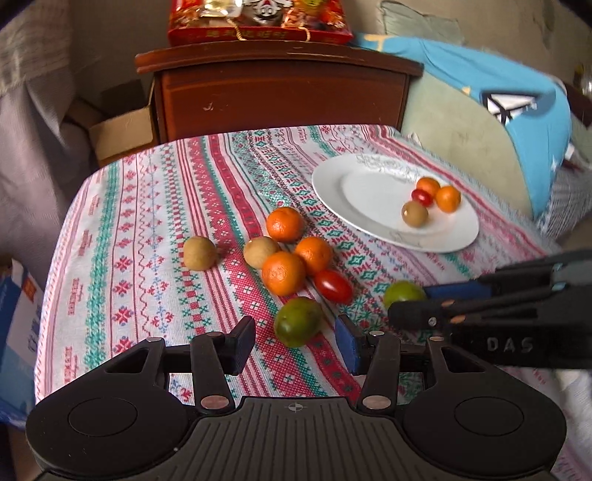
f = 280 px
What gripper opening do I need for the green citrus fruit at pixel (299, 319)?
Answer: About 3.2 centimetres.
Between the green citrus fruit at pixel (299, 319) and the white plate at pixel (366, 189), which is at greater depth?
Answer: The white plate sits farther back.
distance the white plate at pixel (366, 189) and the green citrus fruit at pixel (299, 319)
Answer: The distance is about 21.0 centimetres.
